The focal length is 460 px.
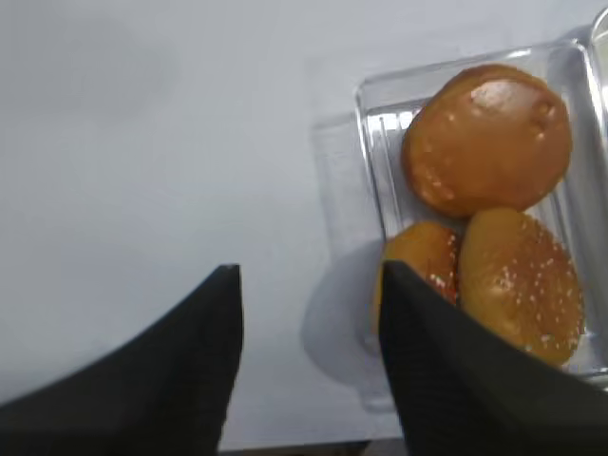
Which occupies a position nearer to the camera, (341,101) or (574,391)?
(574,391)

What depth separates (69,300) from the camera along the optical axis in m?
0.34

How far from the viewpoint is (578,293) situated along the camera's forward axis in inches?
10.23

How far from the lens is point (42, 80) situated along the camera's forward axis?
35.3cm

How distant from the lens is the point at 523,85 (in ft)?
0.79

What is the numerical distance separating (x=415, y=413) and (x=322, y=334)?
0.767 feet

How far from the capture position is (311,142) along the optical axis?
328mm

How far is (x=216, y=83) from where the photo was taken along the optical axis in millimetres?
338

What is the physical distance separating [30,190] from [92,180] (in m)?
0.05

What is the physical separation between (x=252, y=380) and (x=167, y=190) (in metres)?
0.15

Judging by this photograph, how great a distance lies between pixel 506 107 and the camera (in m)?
0.24

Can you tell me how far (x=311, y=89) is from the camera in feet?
1.08

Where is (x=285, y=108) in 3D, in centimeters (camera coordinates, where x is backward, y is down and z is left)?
(-33.1, -7.0, 1.4)

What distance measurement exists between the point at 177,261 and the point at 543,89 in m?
0.26

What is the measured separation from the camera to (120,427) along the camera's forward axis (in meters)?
0.05

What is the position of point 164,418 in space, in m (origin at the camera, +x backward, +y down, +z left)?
(-0.062, 0.028, 0.018)

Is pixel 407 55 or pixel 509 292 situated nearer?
pixel 509 292

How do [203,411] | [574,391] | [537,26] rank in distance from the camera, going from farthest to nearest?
[537,26] > [203,411] > [574,391]

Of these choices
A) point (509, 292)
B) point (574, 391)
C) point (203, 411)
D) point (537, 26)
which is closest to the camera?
point (574, 391)

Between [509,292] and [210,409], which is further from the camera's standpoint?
[509,292]

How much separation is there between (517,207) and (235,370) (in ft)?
0.72

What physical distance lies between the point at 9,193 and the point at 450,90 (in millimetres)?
319

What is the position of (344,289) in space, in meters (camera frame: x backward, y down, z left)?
(-0.321, 0.057, -0.027)
